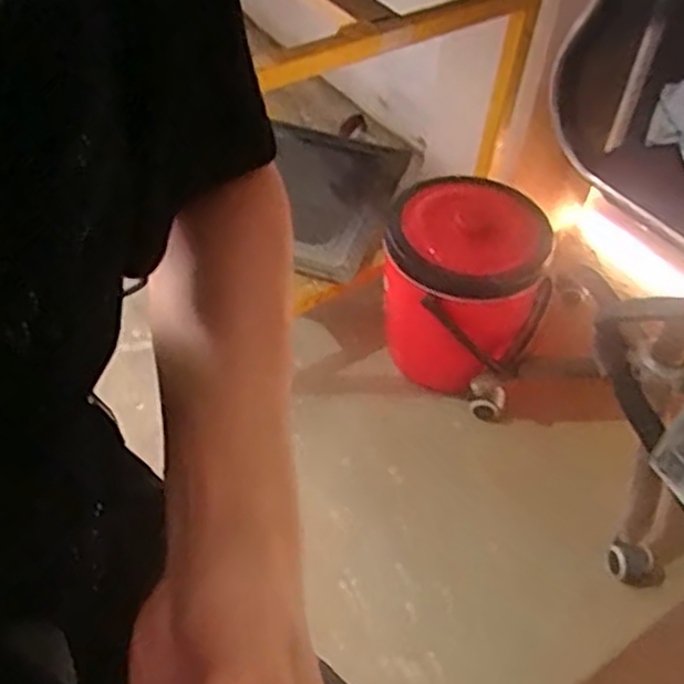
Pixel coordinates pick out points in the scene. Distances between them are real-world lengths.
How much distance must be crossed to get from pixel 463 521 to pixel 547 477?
6.05 inches

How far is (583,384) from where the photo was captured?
1.169 meters

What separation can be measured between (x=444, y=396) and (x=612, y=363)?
0.380 m

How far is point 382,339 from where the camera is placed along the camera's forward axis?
1310mm

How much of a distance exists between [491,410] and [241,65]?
38.58 inches

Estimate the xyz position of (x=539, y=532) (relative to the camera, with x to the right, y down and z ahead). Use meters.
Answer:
(0.281, 0.272, 1.128)

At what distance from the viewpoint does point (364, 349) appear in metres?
1.323

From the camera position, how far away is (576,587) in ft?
3.512

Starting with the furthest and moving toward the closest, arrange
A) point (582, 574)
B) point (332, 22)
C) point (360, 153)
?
1. point (360, 153)
2. point (582, 574)
3. point (332, 22)

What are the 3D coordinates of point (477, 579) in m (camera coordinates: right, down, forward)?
(0.184, 0.323, 1.078)

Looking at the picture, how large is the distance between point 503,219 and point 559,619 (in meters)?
0.558

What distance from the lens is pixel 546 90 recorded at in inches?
44.13

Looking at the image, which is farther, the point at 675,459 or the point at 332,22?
the point at 332,22

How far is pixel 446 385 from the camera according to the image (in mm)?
1275

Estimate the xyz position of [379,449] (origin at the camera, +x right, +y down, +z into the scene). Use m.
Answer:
(0.057, 0.165, 1.214)

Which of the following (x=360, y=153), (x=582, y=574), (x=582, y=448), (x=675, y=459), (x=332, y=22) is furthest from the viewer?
(x=360, y=153)

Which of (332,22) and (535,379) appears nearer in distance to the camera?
(332,22)

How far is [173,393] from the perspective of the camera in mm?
344

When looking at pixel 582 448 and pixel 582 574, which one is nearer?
pixel 582 574

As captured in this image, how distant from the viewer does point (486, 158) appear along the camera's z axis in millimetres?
1301

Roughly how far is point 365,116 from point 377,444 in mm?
825

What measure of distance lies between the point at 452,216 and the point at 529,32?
271 millimetres

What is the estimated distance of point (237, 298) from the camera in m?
0.353
